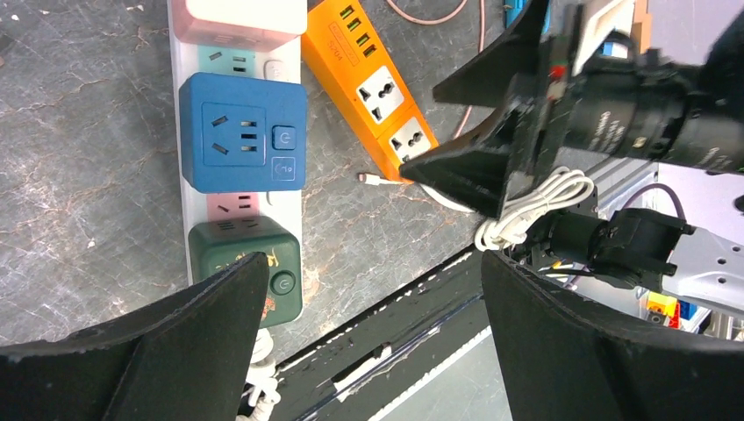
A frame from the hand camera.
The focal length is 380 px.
After rotating the image 360 degrees, is the orange power strip on the right or left of the dark green cube plug?
right
Which is safer from a crop that removes the top part of the photo, the orange power strip or the dark green cube plug?
the dark green cube plug
To line the orange power strip up vertically with the dark green cube plug in the picture, must the orange power strip slide to the left?
yes
In image coordinates where y increases downward, which object has the bigger y value: the dark green cube plug or the orange power strip?
the dark green cube plug
